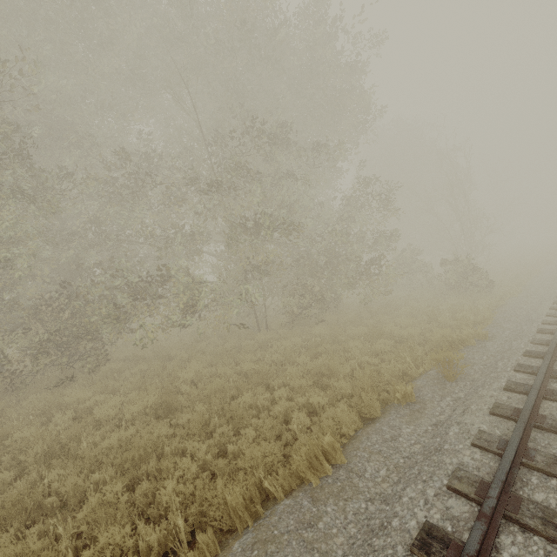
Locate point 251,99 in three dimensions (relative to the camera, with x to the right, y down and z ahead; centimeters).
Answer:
(-133, -869, 1353)

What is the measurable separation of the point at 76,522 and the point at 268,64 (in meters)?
15.3

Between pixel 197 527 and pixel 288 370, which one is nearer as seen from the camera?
pixel 197 527

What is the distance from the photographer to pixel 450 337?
808 centimetres

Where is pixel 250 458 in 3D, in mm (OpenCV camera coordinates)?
(-492, 3126, 4844)

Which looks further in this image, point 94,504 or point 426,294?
point 426,294

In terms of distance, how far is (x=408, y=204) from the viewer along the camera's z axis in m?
30.8

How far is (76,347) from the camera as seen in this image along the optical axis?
11.5 meters

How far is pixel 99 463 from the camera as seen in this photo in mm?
5348

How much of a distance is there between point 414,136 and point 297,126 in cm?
2189

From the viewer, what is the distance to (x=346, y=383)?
22.9 feet

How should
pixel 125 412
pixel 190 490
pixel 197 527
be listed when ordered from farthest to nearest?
pixel 125 412 → pixel 190 490 → pixel 197 527

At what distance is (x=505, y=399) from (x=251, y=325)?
9489 mm

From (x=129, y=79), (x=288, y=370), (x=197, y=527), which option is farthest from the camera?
(x=129, y=79)

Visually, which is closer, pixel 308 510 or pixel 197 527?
pixel 308 510

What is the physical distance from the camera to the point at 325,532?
3.25 metres

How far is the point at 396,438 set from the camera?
15.2ft

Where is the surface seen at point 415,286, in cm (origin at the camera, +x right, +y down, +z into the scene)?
(984, 59, 2000)

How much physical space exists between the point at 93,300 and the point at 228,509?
29.3 ft

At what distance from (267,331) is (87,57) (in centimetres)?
1335

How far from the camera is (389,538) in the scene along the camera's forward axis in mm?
2963
